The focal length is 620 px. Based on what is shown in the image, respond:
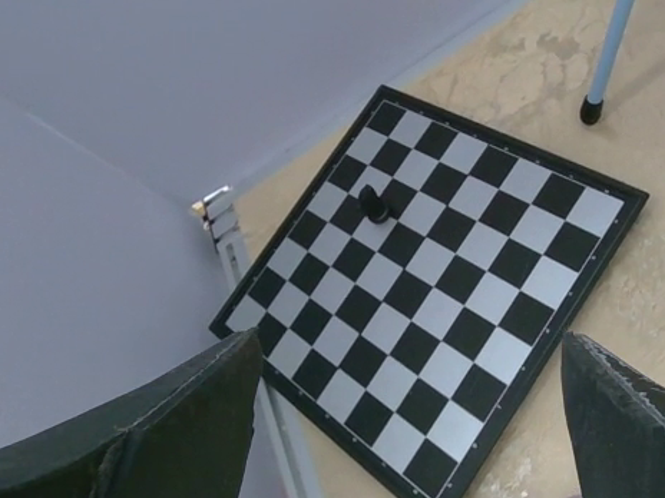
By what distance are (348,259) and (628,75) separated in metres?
0.318

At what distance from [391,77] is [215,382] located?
618 millimetres

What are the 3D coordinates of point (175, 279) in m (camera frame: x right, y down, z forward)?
(-0.157, 0.031, 0.669)

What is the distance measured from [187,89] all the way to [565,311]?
0.432 m

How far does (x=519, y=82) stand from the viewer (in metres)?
0.601

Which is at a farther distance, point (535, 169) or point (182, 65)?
point (182, 65)

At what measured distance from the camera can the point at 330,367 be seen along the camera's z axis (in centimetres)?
56.6

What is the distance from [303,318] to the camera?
1.978 ft

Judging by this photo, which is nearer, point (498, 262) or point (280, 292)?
point (498, 262)

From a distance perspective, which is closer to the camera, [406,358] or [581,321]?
[581,321]

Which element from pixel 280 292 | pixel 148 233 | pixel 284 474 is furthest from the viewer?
pixel 148 233

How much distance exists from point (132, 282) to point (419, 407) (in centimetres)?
29.2

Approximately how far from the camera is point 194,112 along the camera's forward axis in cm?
67.9

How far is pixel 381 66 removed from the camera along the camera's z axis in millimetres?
687

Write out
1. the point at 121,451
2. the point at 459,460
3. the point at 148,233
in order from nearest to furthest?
the point at 121,451 → the point at 459,460 → the point at 148,233

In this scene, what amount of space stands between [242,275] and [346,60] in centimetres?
25.9

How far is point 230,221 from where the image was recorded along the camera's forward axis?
750mm

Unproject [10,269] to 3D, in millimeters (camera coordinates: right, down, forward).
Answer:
(-233, 15, 500)

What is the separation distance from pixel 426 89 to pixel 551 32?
0.144 m

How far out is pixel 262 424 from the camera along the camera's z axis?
62.1cm

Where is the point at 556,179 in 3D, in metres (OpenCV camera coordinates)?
(0.196, -0.061, 0.515)

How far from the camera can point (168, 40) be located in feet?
1.998

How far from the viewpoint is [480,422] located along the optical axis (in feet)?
1.552
